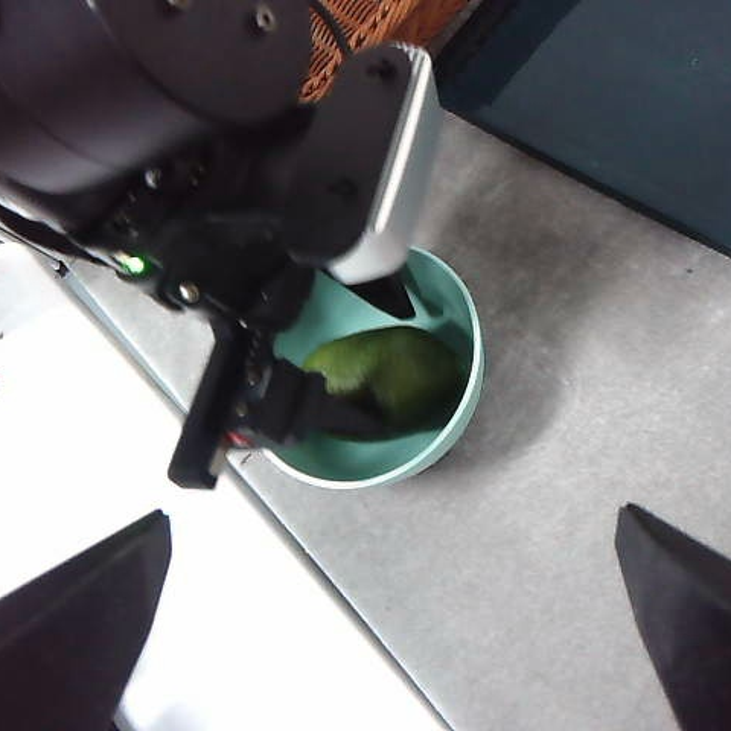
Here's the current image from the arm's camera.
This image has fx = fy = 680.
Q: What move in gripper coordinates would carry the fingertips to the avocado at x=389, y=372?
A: left: 3 mm; down: 42 mm; forward: 179 mm
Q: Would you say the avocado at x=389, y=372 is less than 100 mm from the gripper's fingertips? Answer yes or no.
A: no
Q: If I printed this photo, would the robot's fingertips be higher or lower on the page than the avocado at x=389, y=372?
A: lower
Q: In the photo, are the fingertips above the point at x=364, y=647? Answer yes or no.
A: yes
